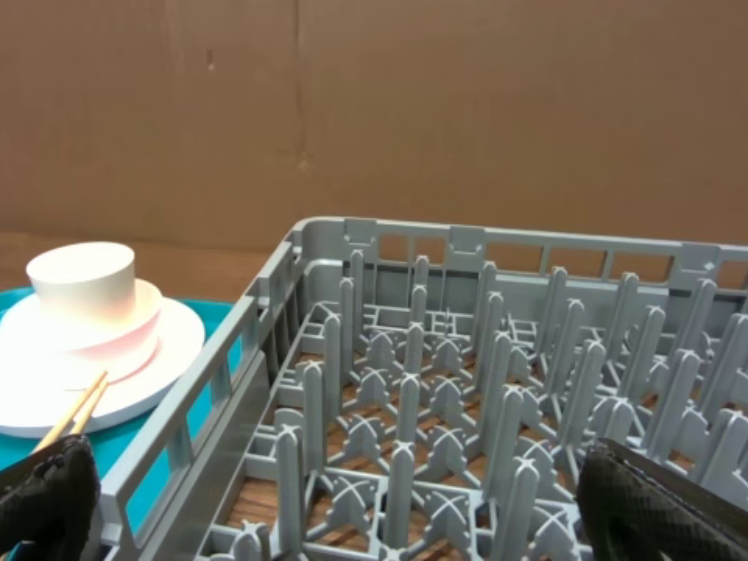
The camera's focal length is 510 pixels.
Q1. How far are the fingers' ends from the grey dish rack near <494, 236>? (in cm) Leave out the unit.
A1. 35.4

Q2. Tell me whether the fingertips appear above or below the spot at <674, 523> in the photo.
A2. above

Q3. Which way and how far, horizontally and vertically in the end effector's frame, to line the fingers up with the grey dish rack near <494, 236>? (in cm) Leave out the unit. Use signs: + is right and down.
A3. (12.9, 7.0)

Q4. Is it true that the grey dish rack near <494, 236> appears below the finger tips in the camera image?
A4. no

